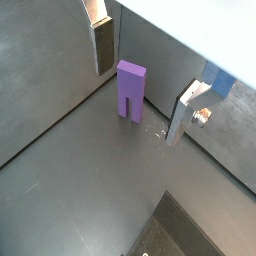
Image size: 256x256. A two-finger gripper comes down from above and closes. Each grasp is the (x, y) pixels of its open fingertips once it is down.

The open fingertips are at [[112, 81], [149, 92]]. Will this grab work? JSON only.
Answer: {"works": true}

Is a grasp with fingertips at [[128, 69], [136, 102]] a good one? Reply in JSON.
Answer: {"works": true}

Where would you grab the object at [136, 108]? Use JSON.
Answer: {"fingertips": [[115, 89], [145, 79]]}

